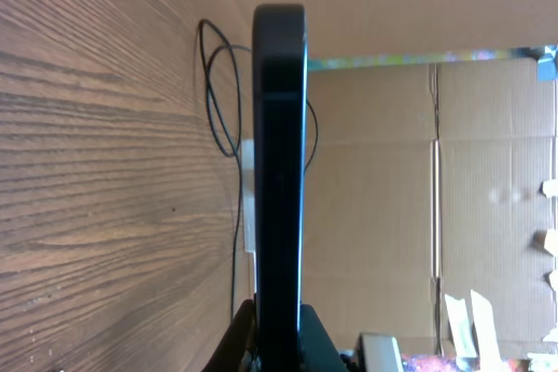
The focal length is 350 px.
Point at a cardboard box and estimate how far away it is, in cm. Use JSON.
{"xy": [448, 135], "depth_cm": 96.5}
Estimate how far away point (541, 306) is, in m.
0.934
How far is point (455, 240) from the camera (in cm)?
96.9
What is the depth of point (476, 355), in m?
0.962
